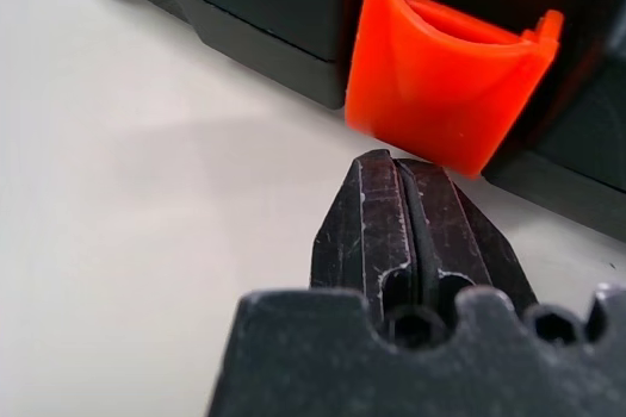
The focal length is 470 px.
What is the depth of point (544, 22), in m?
0.066
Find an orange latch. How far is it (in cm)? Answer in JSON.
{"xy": [444, 80], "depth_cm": 6.8}
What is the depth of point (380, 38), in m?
0.069
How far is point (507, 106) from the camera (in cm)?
6.9
